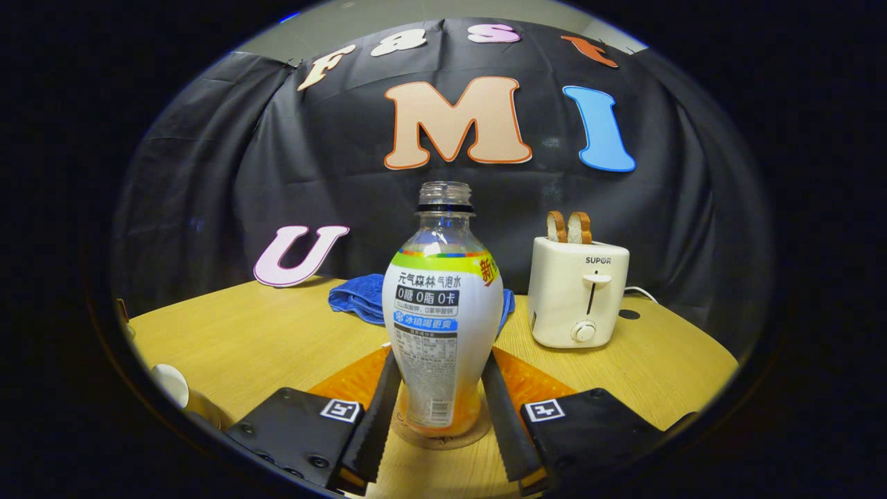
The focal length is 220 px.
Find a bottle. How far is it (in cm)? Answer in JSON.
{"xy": [441, 286], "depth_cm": 9.4}
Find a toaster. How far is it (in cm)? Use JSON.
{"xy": [590, 299], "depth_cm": 23.5}
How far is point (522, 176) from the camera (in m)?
0.48
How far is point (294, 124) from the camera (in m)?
0.56
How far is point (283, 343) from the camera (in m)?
0.24
